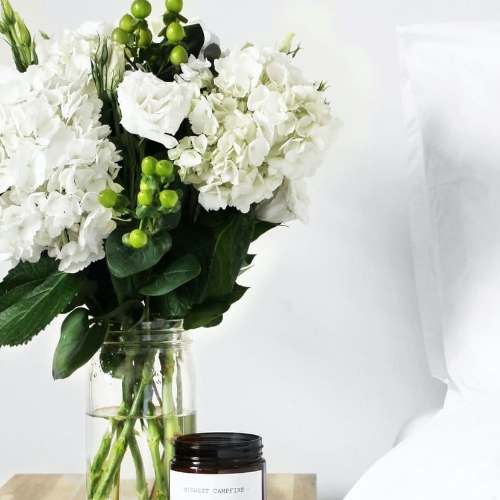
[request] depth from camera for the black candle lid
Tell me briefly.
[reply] Maybe 100.0 cm.
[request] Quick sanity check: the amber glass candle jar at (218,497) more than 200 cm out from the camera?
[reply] No.
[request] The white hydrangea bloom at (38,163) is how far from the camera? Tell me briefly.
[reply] Depth: 96.6 cm.
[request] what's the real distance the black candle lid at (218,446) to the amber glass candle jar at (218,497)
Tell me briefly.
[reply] Estimated: 3.8 cm.
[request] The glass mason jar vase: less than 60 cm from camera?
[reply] No.
